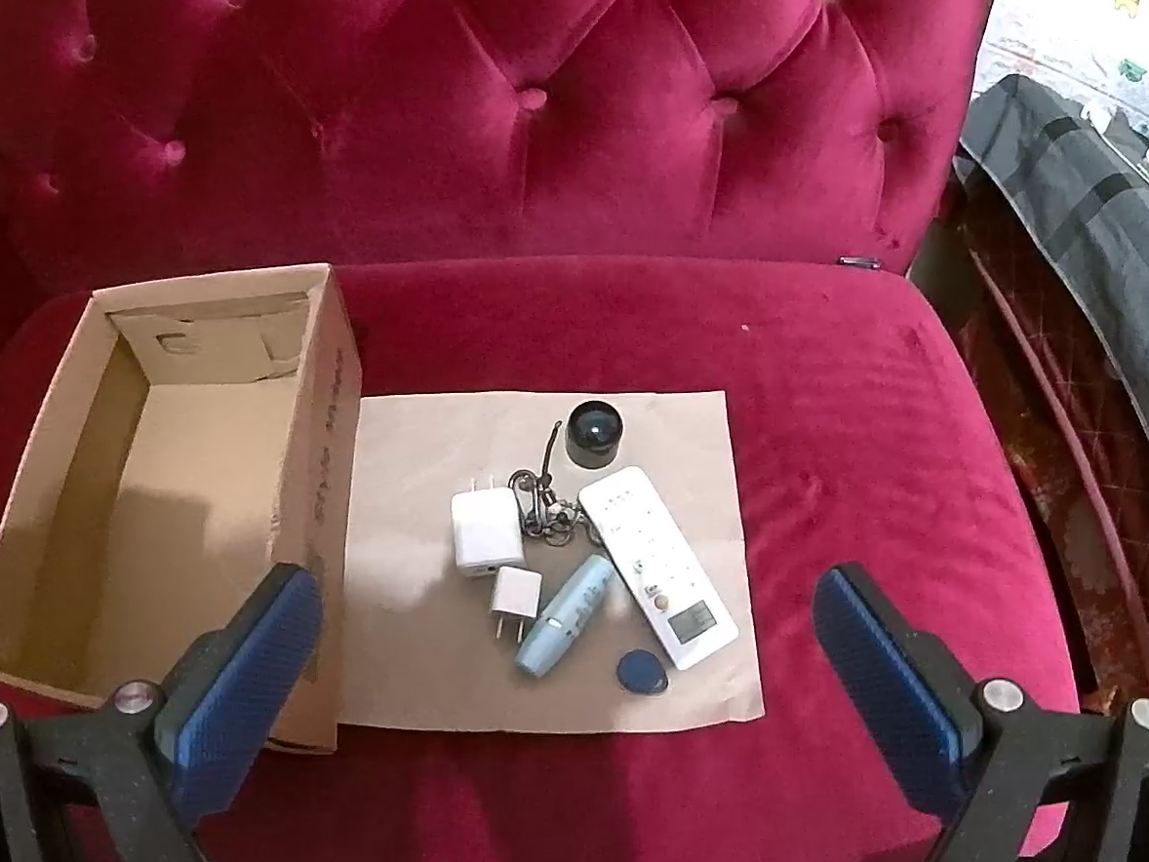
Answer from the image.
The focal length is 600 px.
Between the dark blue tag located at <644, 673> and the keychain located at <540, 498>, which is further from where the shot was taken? the keychain
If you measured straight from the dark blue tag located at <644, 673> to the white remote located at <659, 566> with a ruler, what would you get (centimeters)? 6.9 centimeters
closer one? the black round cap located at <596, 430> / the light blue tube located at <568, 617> the light blue tube
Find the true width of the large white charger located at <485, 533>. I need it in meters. 0.042 meters
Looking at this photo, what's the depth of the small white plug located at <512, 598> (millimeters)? 344 millimeters
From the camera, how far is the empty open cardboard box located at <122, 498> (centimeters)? 37.5 centimeters
